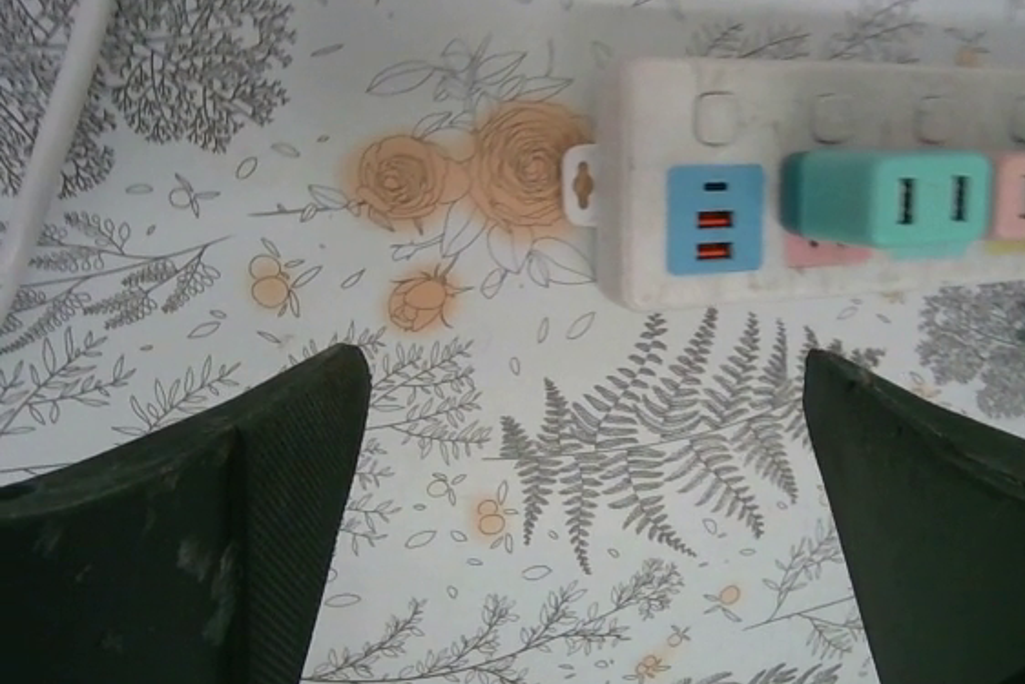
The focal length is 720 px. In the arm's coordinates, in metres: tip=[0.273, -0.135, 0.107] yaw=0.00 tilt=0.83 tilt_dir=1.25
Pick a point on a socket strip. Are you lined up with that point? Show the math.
Socket strip: at (695, 110)
Where the gripper would land, going straight down: (494, 302)
Gap right in the image: about 0.056 m
Gap up in the image: about 0.060 m
Image right, in the arm's axes = (cos(yaw), sin(yaw)) = (cos(0.00), sin(0.00)) = (1.000, 0.000)
Image up, in the arm's axes = (-sin(yaw), cos(yaw)) = (0.000, 1.000)
Move = gap right * image right + gap up * image up = 0.056 * (1.000, 0.000) + 0.060 * (0.000, 1.000) = (0.056, 0.060) m
Target = tip + move = (0.273, -0.135) + (0.056, 0.060) = (0.329, -0.075) m
Length of the move = sqrt(0.056^2 + 0.060^2) = 0.082 m
Lined up (within 0.02 m)? 0.082 >= 0.02, so no
